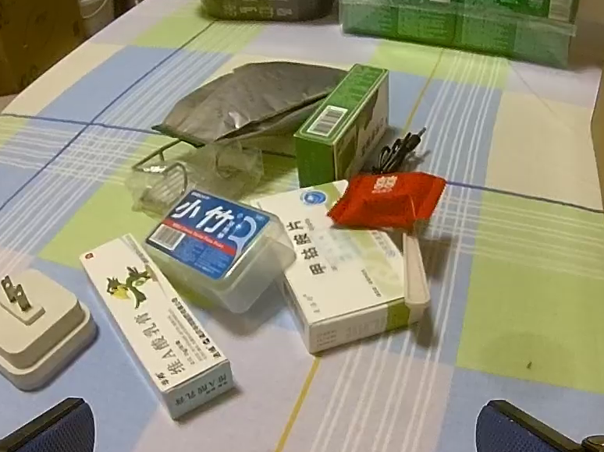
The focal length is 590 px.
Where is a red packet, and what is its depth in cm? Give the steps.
Pixel: (380, 199)
Endpoints: (341, 197), (437, 201)
Apparent size = √((437 - 341)² + (201 - 197)²) = 96 px
Physical size ≈ 6.1 cm
Distance from the camera = focal length × physical size / apparent size = 590 × 6.1 / 96 = 37.5 cm
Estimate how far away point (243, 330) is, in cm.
34.1
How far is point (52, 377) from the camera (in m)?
0.318
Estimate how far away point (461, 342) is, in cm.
32.8
